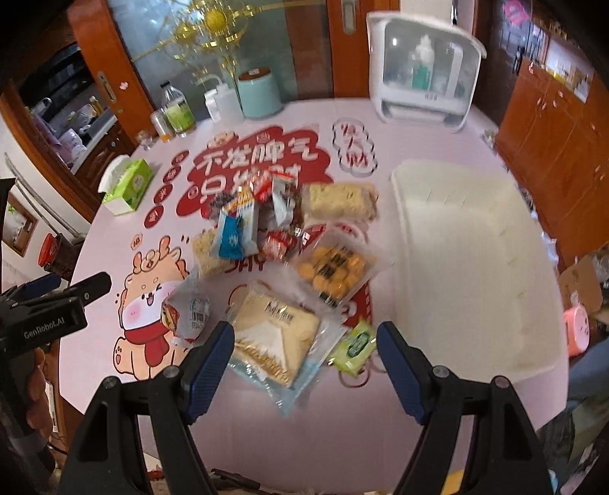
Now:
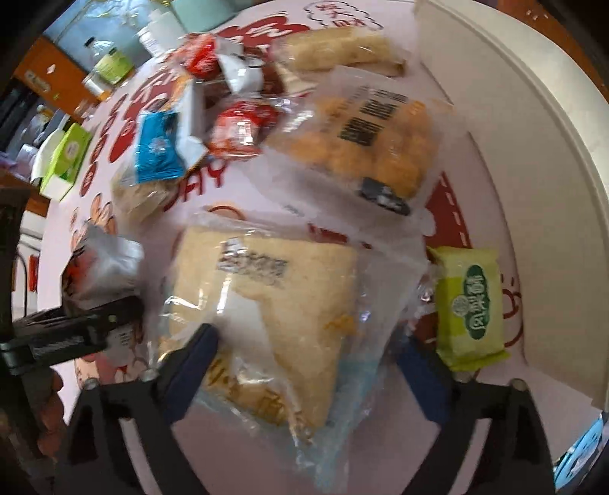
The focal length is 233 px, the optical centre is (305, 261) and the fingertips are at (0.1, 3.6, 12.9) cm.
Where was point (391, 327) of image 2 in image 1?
[327, 351]
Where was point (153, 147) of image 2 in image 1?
[230, 240]
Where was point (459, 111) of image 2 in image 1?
[383, 257]
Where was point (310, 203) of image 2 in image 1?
[302, 295]
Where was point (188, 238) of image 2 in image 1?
[248, 295]
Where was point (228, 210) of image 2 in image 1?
[265, 285]
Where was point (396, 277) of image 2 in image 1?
[332, 330]
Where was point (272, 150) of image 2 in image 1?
[290, 266]
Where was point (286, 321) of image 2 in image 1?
[288, 338]
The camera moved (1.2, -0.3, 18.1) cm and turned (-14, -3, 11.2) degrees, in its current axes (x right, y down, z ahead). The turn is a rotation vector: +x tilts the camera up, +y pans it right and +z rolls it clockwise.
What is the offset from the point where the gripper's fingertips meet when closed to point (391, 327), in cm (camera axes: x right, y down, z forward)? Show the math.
In image 1: (327, 351)
Lens distortion: small
With the camera's turn undone = (327, 351) rotated by (14, 3, -11.2) degrees = (349, 284)
Parallax in y = 284 - 327 = -43 px
Pixels from centre = 284 - 261 = 23 px
Depth = (focal length * move down - pixels from centre * move ahead) / parallax = (233 * (-0.3) - 23 * 18.1) / (-43) = (-69.9 - 416.3) / (-43) = -486.2 / (-43) = 11.3 cm
Right of the camera ≈ 4.6 cm
Down from the camera ≈ 3.5 cm
Offset = (right, down, depth) - fingertips = (4.6, 3.5, 11.3) - (0.1, 3.6, 12.9) = (4.5, -0.1, -1.6) cm
Between the fingers? maybe
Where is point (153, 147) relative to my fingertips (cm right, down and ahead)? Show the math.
In image 1: (230, 240)
Lens distortion: too large to triangulate
Estimated depth ≈ 13.0 cm
Right of the camera ≈ -11.2 cm
Down from the camera ≈ -8.4 cm
Offset = (right, down, depth) - fingertips = (-11.2, -8.4, 13.0) - (0.1, 3.6, 12.9) = (-11.3, -12.0, 0.1) cm
Between the fingers? no
